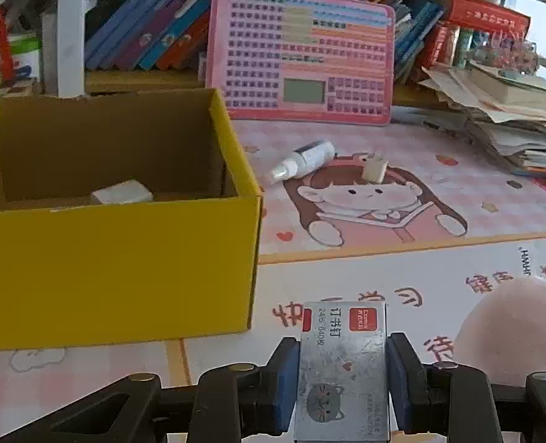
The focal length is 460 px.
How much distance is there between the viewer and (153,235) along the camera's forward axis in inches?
10.79

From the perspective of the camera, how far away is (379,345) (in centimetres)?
13.8

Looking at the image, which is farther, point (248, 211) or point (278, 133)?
point (278, 133)

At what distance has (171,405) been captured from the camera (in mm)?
89

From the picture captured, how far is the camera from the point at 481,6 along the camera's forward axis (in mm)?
812

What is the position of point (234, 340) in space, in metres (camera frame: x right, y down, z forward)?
(-0.031, 0.089, 0.339)

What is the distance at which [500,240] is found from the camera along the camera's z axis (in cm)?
50.3

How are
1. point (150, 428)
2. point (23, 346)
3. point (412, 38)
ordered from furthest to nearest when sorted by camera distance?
1. point (412, 38)
2. point (23, 346)
3. point (150, 428)

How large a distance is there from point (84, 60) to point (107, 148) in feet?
1.189

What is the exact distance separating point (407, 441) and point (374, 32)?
0.669m

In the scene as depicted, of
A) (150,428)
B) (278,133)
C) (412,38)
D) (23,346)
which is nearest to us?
(150,428)

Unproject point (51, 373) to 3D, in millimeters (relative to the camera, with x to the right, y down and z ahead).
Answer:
(-162, 105, 289)

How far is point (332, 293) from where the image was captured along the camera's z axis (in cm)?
39.6

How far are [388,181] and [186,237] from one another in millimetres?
379

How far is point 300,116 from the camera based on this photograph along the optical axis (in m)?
0.731

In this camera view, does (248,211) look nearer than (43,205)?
Yes

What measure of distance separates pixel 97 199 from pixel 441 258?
35.4cm

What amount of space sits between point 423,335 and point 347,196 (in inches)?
8.92

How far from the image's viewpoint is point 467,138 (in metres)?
0.781

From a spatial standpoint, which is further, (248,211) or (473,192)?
(473,192)

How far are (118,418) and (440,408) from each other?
0.217 ft

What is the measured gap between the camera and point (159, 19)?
0.705m

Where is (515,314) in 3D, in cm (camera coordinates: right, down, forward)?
(11.2, 4.4, 19.0)
